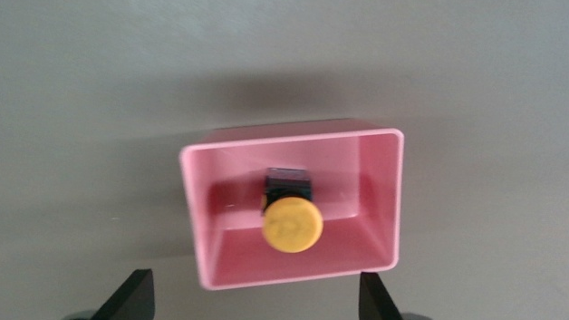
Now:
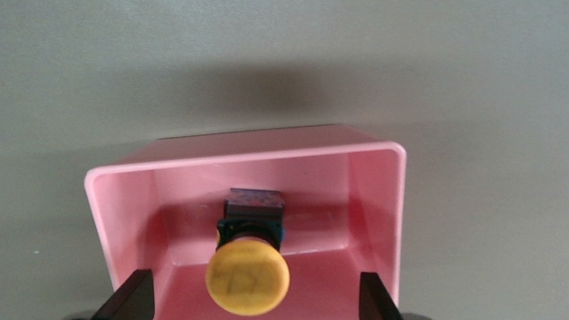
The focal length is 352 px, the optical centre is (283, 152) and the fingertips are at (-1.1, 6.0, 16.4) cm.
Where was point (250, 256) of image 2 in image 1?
[296, 207]
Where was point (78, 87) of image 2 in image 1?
[156, 89]
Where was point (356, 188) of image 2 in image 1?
[365, 166]
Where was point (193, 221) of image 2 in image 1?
[239, 195]
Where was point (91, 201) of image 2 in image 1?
[184, 169]
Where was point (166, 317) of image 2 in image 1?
[223, 263]
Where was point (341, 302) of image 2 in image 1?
[354, 252]
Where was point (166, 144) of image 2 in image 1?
[224, 132]
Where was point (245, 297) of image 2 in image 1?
[290, 238]
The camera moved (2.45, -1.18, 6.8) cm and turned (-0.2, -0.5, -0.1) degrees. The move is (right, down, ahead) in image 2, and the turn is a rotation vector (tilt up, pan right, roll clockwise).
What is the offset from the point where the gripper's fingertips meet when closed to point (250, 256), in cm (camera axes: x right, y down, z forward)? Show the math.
Same point in image 1: (296, 207)
Lens distortion: small
With the camera's turn undone = (296, 207) rotated by (0.2, 0.5, 0.1) degrees = (299, 206)
Disparity in y = 206 - 256 = -50 px
Pixels from centre = 206 - 152 = 54 px
Depth = (focal length * move down - pixels from centre * move ahead) / disparity = (352 * (-1.18) - 54 * 6.8) / (-50) = (-415.36 - 367.2) / (-50) = -782.56 / (-50) = 15.7 cm
Right of the camera = (x - centre x) * depth / focal length = (250 - 283) * 15.7 / 352 = -1.5 cm
Down from the camera = (y - centre y) * depth / focal length = (256 - 152) * 15.7 / 352 = 4.6 cm
From the fingertips = (right, down, depth) - fingertips = (-1.5, 4.6, 15.7) - (-1.1, 6.0, 16.4) = (-0.4, -1.4, -0.7) cm
If I closed now, would that point be between the fingertips? maybe
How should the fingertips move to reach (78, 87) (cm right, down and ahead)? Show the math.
Same point in image 1: (156, 89)
Lens distortion: small
With the camera's turn undone = (156, 89) rotated by (0.2, 0.5, 0.1) degrees = (159, 88)
Disparity in x = 159 - 78 = 81 px
Pixels from centre = 159 - 283 = -124 px
Depth = (focal length * move right - pixels from centre * move ahead) / disparity = (352 * 2.45 - (-124) * 6.8) / 81 = (862.4 - (-843.2)) / 81 = 1705.6 / 81 = 21.1 cm
Right of the camera ~ -12.5 cm
Down from the camera ~ -3.9 cm
From the fingertips = (right, down, depth) - fingertips = (-12.5, -3.9, 21.1) - (-1.1, 6.0, 16.4) = (-11.4, -9.9, 4.7) cm
If I closed now, would that point be between the fingertips? no
